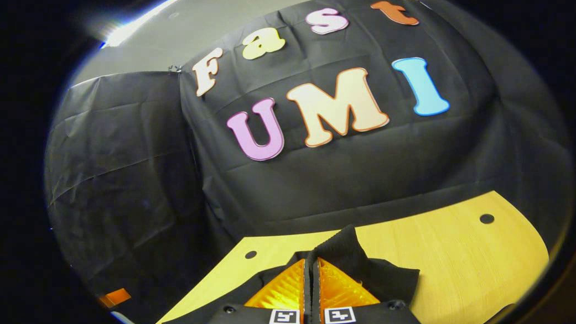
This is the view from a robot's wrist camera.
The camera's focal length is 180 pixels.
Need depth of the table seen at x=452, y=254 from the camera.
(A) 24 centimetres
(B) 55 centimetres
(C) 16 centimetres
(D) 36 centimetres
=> (A)
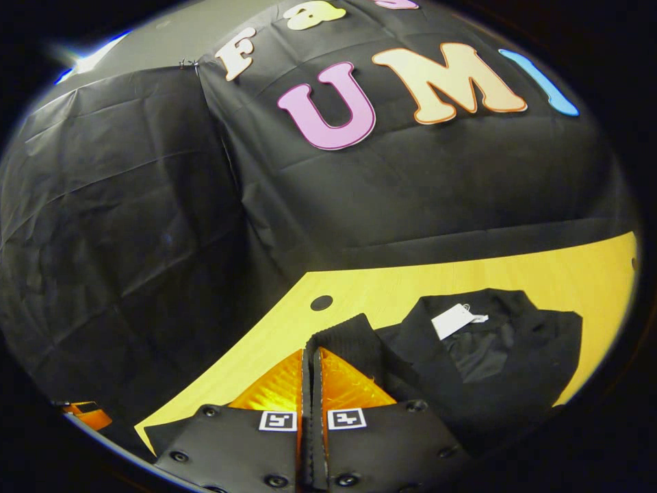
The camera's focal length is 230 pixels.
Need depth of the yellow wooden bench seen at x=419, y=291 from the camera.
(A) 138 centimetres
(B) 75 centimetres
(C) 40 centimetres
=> (C)
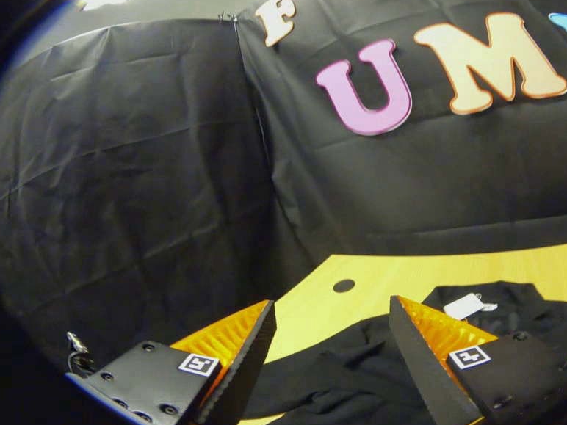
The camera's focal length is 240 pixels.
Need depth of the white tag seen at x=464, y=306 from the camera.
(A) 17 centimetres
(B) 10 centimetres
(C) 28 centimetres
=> (C)
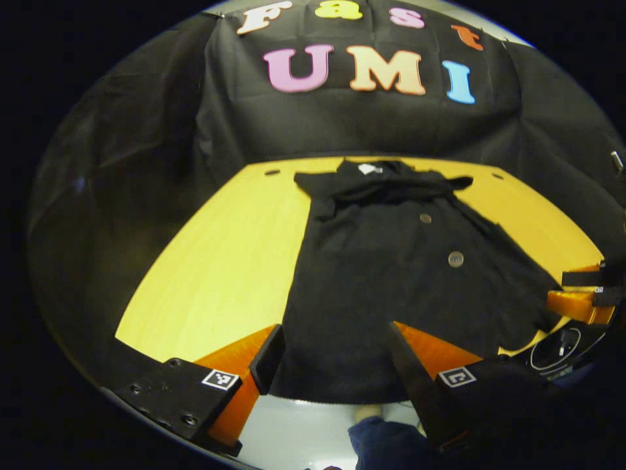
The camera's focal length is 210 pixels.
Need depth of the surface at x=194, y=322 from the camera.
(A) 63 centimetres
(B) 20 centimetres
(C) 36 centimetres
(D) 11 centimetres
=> (B)
